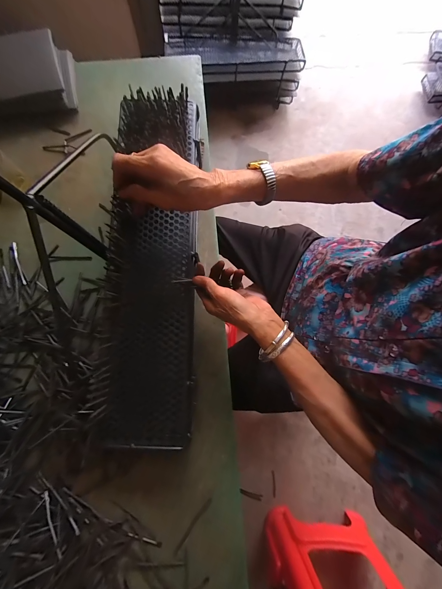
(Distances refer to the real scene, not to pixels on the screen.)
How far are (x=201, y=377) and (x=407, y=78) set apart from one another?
6.862ft

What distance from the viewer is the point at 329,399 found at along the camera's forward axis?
30.2cm

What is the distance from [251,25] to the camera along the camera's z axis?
111.0 centimetres

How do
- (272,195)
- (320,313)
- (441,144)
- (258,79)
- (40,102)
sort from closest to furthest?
1. (441,144)
2. (272,195)
3. (320,313)
4. (40,102)
5. (258,79)

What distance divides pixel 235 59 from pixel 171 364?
167.5 centimetres

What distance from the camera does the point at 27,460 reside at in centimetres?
38.4

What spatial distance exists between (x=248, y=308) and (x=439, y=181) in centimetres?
23.5

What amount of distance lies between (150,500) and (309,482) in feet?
2.726

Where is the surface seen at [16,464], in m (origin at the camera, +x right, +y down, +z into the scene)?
(-0.332, 0.277, 0.378)

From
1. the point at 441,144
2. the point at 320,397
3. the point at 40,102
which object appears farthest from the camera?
the point at 40,102

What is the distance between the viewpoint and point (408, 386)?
0.720 feet

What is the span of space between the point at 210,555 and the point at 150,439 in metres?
0.242

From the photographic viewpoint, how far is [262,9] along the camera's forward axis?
3.449ft

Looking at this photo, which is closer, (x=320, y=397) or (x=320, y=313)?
(x=320, y=397)

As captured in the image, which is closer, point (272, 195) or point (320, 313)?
point (272, 195)

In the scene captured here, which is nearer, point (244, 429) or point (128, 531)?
point (128, 531)

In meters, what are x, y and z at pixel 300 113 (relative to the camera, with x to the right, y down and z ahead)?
(0.437, -0.993, 1.274)

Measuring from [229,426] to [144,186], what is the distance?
415mm

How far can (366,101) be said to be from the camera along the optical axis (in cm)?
139.6

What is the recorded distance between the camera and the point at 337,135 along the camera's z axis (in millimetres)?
1297

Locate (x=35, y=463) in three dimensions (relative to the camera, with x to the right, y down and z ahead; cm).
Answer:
(-31.0, 28.3, 38.8)

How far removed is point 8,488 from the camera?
36.9 centimetres

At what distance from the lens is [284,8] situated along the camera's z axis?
1.063 metres
